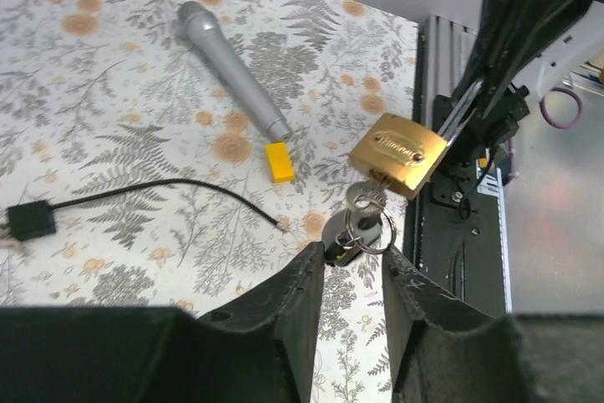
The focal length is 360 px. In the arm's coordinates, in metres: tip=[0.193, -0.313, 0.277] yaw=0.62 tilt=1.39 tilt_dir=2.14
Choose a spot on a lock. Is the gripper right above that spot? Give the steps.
Lock: at (398, 155)
Going straight down, the gripper lands at: (351, 250)
Offset right in the picture ≈ 0.009 m
Offset up in the picture ≈ 0.027 m
Picture right, in the arm's axes = (cos(yaw), sin(yaw)) = (cos(0.62), sin(0.62)) = (0.814, 0.581)
Picture up, in the arm's axes = (-sin(yaw), cos(yaw)) = (-0.581, 0.814)
Move = offset right * picture right + offset up * picture up = 0.009 * (0.814, 0.581) + 0.027 * (-0.581, 0.814) = (-0.008, 0.027) m
Goal = tip + move = (0.193, -0.313) + (-0.008, 0.027) = (0.185, -0.286) m
Distance to move = sqrt((-0.008)^2 + 0.027^2) = 0.028 m
Lined up (within 0.02 m)? 0.028 >= 0.02, so no
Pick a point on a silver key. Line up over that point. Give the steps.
Silver key: at (361, 198)
Going straight down, the gripper lands at: (351, 250)
Offset right in the picture ≈ -0.002 m
Offset up in the picture ≈ 0.011 m
Picture right, in the arm's axes = (cos(yaw), sin(yaw)) = (cos(0.62), sin(0.62)) = (0.814, 0.581)
Picture up, in the arm's axes = (-sin(yaw), cos(yaw)) = (-0.581, 0.814)
Move = offset right * picture right + offset up * picture up = -0.002 * (0.814, 0.581) + 0.011 * (-0.581, 0.814) = (-0.008, 0.008) m
Goal = tip + move = (0.193, -0.313) + (-0.008, 0.008) = (0.185, -0.305) m
Distance to move = sqrt((-0.008)^2 + 0.008^2) = 0.011 m
Lined up already (within 0.02 m)? 0.011 < 0.02, so yes
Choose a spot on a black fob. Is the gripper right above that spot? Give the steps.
Black fob: at (344, 237)
Going straight down, the gripper lands at: (351, 250)
Offset right in the picture ≈ -0.006 m
Offset up in the picture ≈ 0.000 m
Picture right, in the arm's axes = (cos(yaw), sin(yaw)) = (cos(0.62), sin(0.62)) = (0.814, 0.581)
Picture up, in the arm's axes = (-sin(yaw), cos(yaw)) = (-0.581, 0.814)
Move = offset right * picture right + offset up * picture up = -0.006 * (0.814, 0.581) + 0.000 * (-0.581, 0.814) = (-0.005, -0.003) m
Goal = tip + move = (0.193, -0.313) + (-0.005, -0.003) = (0.188, -0.316) m
Distance to move = sqrt((-0.005)^2 + (-0.003)^2) = 0.006 m
Lined up (within 0.02 m)? 0.006 < 0.02, so yes
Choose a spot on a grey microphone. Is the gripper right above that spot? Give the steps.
Grey microphone: at (234, 71)
Going straight down, the gripper lands at: (351, 250)
Offset right in the picture ≈ -0.103 m
Offset up in the picture ≈ 0.323 m
Picture right, in the arm's axes = (cos(yaw), sin(yaw)) = (cos(0.62), sin(0.62)) = (0.814, 0.581)
Picture up, in the arm's axes = (-sin(yaw), cos(yaw)) = (-0.581, 0.814)
Move = offset right * picture right + offset up * picture up = -0.103 * (0.814, 0.581) + 0.323 * (-0.581, 0.814) = (-0.272, 0.203) m
Goal = tip + move = (0.193, -0.313) + (-0.272, 0.203) = (-0.079, -0.110) m
Distance to move = sqrt((-0.272)^2 + 0.203^2) = 0.339 m
Lined up (within 0.02 m)? 0.339 >= 0.02, so no
